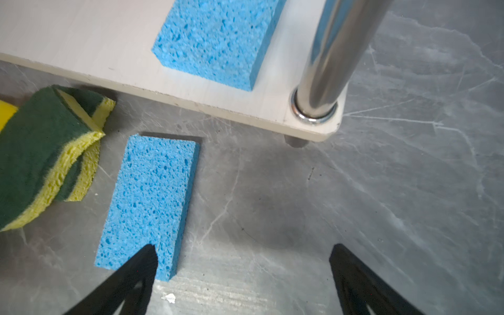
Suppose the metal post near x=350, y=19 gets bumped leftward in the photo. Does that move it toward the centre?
Yes.
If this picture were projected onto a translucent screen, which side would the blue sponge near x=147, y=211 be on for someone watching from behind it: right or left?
Right.
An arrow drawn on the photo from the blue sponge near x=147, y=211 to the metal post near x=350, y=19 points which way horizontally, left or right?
Right.
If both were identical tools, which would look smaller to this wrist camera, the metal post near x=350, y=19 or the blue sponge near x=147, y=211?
The blue sponge.
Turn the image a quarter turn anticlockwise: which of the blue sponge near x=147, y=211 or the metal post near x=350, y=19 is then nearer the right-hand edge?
The blue sponge.
